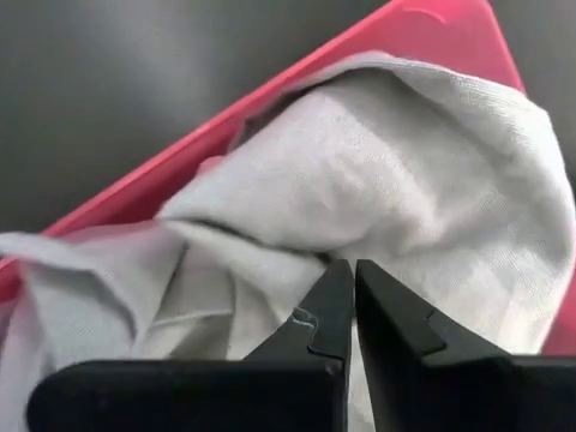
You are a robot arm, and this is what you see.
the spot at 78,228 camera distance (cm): 12
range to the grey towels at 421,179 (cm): 11
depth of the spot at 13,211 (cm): 18
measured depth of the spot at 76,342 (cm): 11
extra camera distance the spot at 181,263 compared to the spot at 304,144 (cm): 2
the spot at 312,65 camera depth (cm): 11
